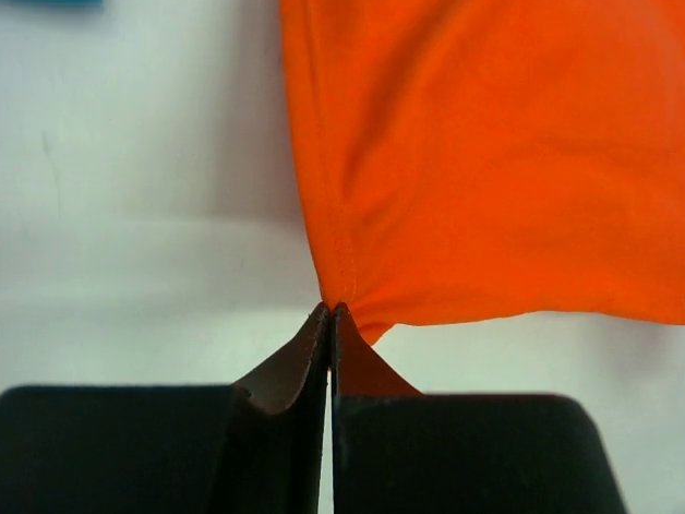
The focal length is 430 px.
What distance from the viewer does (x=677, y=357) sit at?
1.551 ft

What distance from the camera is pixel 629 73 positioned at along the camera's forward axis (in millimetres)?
271

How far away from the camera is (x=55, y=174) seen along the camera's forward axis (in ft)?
0.742

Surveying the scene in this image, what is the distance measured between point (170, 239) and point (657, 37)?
33.4 centimetres

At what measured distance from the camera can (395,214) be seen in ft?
0.815

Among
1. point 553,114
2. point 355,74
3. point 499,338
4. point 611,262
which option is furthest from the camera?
point 499,338

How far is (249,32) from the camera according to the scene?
0.258 meters

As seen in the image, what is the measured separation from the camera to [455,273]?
27.2 centimetres

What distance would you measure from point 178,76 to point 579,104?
0.814ft

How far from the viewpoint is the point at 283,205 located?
10.87 inches

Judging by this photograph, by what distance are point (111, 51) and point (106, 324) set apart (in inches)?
5.90

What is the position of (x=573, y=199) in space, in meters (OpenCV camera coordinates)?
(0.156, -0.039, 0.283)

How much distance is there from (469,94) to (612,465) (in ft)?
1.419

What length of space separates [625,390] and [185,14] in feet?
1.702

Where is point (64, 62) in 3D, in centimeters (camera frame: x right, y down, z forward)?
(-14.5, -10.1, 22.4)

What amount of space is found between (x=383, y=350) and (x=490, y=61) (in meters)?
0.205

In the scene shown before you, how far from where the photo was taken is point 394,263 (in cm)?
25.5

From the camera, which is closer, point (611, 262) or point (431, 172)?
point (431, 172)

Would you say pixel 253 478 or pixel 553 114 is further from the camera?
pixel 553 114

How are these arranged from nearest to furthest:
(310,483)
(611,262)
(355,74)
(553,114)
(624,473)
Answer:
(310,483), (355,74), (553,114), (611,262), (624,473)

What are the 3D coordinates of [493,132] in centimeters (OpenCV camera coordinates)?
(9.3, -7.7, 26.0)

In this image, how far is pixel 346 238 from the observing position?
24.1 cm

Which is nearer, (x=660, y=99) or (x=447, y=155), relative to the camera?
(x=447, y=155)
